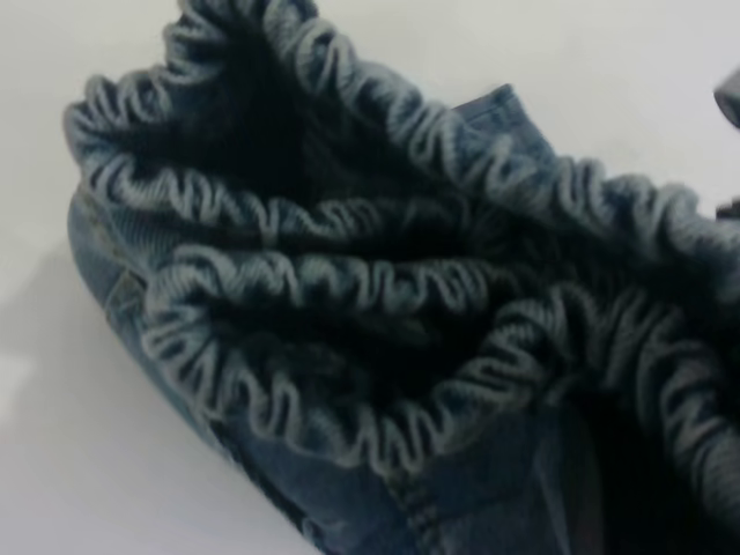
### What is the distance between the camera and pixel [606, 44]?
approximately 47.8 cm

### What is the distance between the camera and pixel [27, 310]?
approximately 27.7 cm

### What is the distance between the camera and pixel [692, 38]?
approximately 51.9 cm

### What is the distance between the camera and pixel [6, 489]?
approximately 25.1 cm

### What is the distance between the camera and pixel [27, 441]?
approximately 25.9 cm

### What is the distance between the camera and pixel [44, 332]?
approximately 27.6 cm

